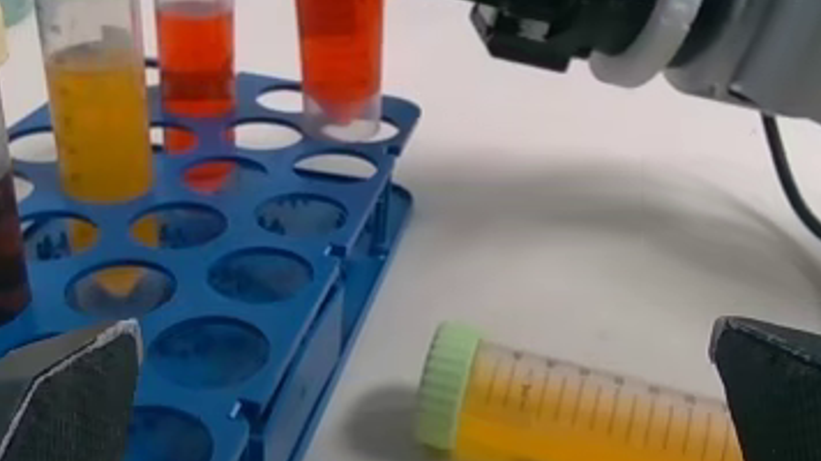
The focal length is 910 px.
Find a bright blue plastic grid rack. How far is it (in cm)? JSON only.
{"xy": [250, 270], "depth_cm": 25.6}
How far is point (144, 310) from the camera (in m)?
0.243
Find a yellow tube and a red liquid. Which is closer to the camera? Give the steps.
Yellow tube: pixel (517, 416), depth ≈ 24.3 cm
Red liquid: pixel (337, 1), depth ≈ 30.0 cm
Compare the depths: 24.3 < 30.0
Answer: yellow tube
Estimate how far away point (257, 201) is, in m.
0.279
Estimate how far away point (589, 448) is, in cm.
23.9
